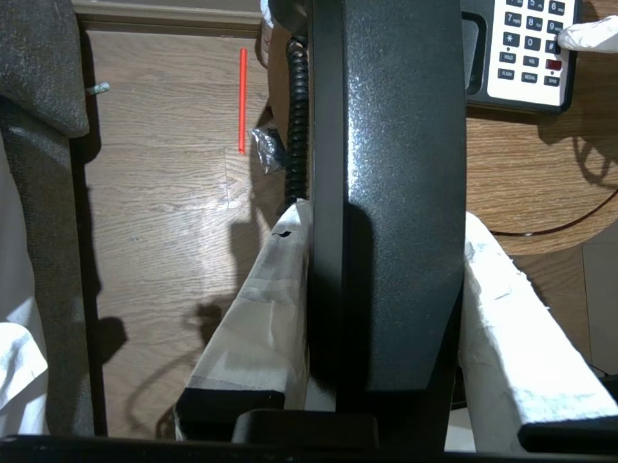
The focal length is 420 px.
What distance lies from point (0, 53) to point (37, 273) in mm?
259

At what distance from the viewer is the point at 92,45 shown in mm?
867

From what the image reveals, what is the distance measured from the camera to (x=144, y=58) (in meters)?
0.89

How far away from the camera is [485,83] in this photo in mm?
332

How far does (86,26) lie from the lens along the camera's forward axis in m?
0.85

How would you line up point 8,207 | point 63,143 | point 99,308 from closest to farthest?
point 8,207, point 63,143, point 99,308

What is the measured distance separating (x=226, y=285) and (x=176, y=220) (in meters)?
0.17

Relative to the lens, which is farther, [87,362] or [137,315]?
[137,315]

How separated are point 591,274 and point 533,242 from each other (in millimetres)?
861

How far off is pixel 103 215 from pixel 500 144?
751 mm

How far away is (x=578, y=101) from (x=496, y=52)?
11.5 cm

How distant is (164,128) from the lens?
2.892ft

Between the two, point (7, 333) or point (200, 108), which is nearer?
point (7, 333)

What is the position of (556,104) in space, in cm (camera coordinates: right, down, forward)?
(21.2, -10.9, 34.3)

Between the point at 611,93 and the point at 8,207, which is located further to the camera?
the point at 8,207

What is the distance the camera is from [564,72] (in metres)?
0.34

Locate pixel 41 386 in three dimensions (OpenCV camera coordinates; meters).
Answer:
(-0.303, 0.177, 0.494)

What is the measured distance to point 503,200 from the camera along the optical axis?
35.1cm

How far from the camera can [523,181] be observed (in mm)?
357

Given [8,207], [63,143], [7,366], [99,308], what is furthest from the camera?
[99,308]

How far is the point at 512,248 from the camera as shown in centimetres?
34.5

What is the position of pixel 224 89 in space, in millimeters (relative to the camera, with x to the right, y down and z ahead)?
(-178, -304, 914)

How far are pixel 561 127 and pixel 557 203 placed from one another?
0.07 meters
